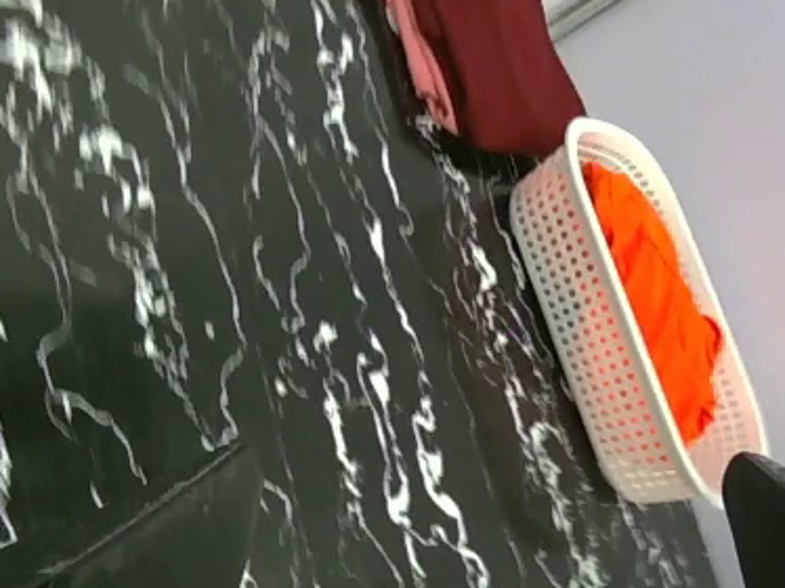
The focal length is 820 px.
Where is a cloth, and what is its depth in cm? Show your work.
Pixel: (683, 339)
Endpoints: (621, 175), (712, 414)
Size in the image = √((712 − 621)² + (414 − 175)²) = 256 px
Actual size ≈ 23.3 cm
Distance = focal length × actual size ÷ size in the image = 820 × 23.3 ÷ 256 = 74.6 cm
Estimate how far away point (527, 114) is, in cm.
72.5
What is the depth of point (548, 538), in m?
0.601
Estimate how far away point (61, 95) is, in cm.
38.7
